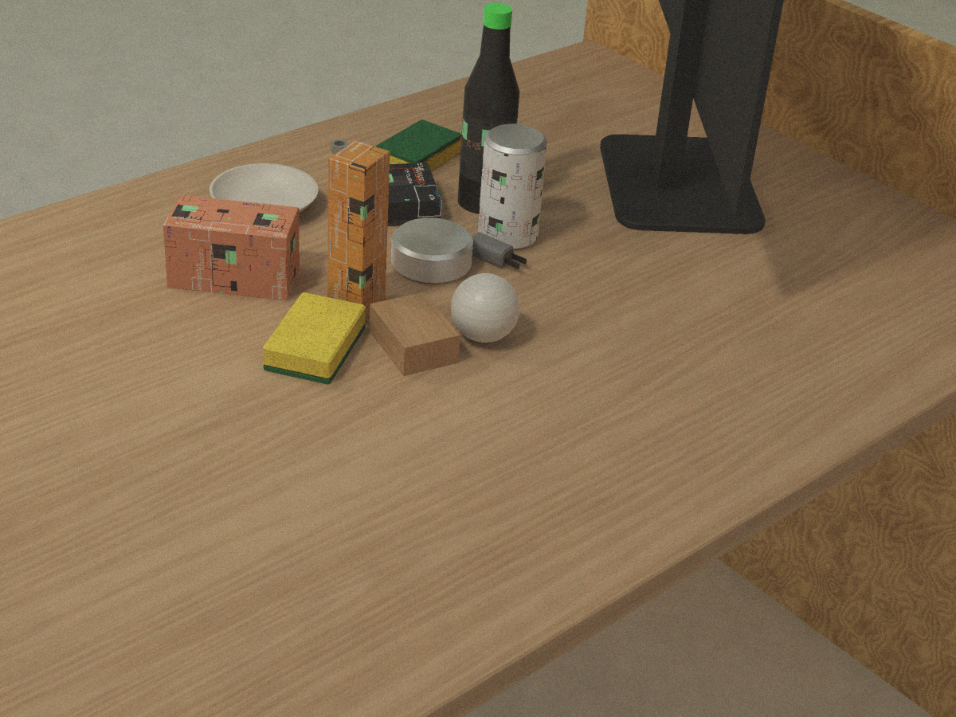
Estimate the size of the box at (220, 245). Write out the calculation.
Actual size ≈ 13.4 cm
Edges: (164, 240), (299, 254)
Apparent size = √((299 − 164)² + (254 − 240)²) = 136 px
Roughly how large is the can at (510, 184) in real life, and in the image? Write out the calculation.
Actual size ≈ 12.6 cm
Edges: (505, 243), (517, 124)
Apparent size = √((517 − 505)² + (243 − 124)²) = 120 px
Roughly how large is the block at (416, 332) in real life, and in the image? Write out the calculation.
Actual size ≈ 7.3 cm
Edges: (377, 342), (450, 324)
Apparent size = √((450 − 377)² + (342 − 324)²) = 75 px
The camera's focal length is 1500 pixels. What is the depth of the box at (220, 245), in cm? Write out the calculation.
Distance = focal length × actual size ÷ apparent size = 1500 × 13.4 ÷ 136 = 147.8 cm
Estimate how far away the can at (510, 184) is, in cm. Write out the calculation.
Distance = focal length × actual size ÷ apparent size = 1500 × 12.6 ÷ 120 = 157.5 cm
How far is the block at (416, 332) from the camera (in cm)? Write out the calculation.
Distance = focal length × actual size ÷ apparent size = 1500 × 7.3 ÷ 75 = 146.0 cm
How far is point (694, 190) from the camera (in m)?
1.737
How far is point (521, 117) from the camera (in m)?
1.888
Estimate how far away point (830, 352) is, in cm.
149.9
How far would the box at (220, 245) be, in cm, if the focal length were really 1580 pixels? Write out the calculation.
Distance = focal length × actual size ÷ apparent size = 1580 × 13.4 ÷ 136 = 155.7 cm
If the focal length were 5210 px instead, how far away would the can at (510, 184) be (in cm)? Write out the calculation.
Distance = focal length × actual size ÷ apparent size = 5210 × 12.6 ÷ 120 = 547.0 cm
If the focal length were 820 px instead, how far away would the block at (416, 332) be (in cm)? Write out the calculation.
Distance = focal length × actual size ÷ apparent size = 820 × 7.3 ÷ 75 = 79.8 cm
